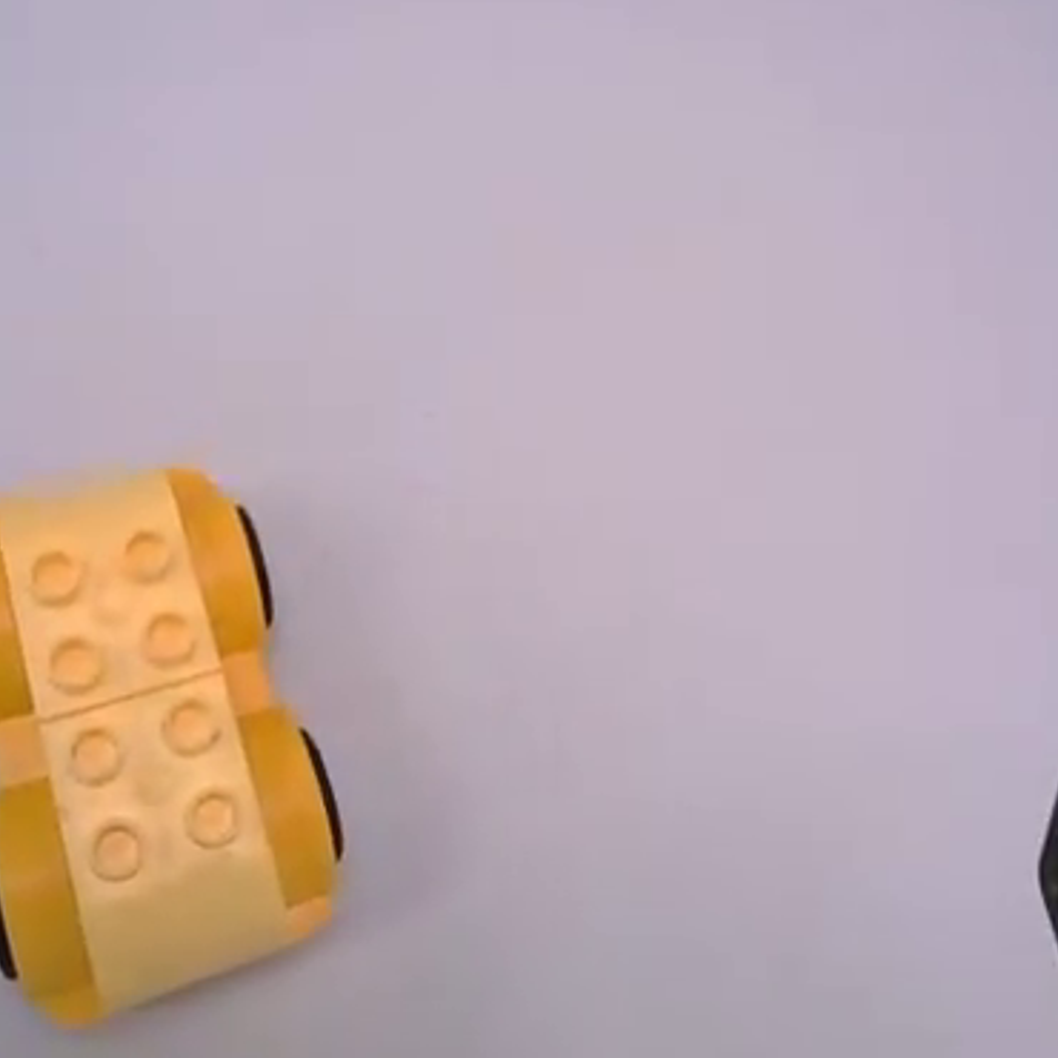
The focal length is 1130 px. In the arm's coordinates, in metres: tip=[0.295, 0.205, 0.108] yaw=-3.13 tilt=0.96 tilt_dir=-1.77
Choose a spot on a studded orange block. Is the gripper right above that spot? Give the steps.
Studded orange block: pixel (158, 847)
Spot straight below the gripper: (322, 916)
Gap right in the picture ≈ -0.029 m
Gap up in the picture ≈ 0.009 m
Picture right, in the arm's axes = (cos(yaw), sin(yaw)) = (cos(-3.13), sin(-3.13)) = (-1.000, -0.012)
Picture up, in the arm's axes = (-sin(yaw), cos(yaw)) = (0.012, -1.000)
Move = gap right × picture right + gap up × picture up = -0.029 × (-1.000, -0.012) + 0.009 × (0.012, -1.000) = (0.029, -0.009) m
Target = tip + move = (0.295, 0.205) + (0.029, -0.009) = (0.324, 0.196) m
Distance to move = √(0.029² + (-0.009)²) = 0.030 m
Lined up (within 0.02 m)? 0.030 ≥ 0.02, so no
